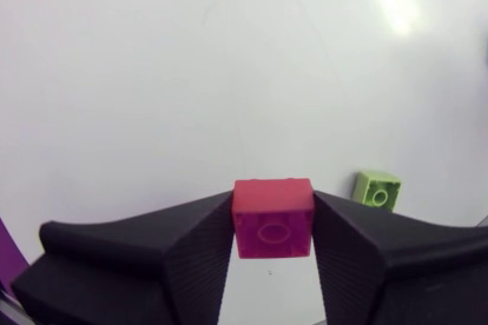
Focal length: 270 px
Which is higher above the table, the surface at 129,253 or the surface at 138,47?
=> The one that's higher is the surface at 129,253.
